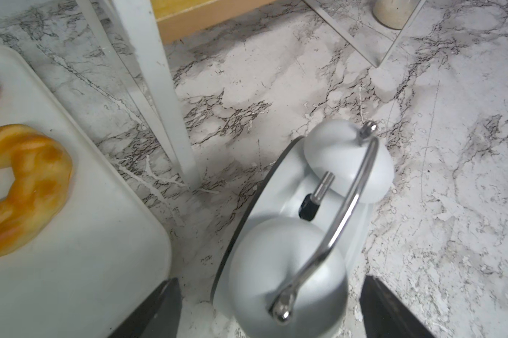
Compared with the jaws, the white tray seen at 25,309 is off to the left.
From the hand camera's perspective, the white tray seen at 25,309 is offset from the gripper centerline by 7.9 cm down.
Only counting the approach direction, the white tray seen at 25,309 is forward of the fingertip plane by 4.3 cm.
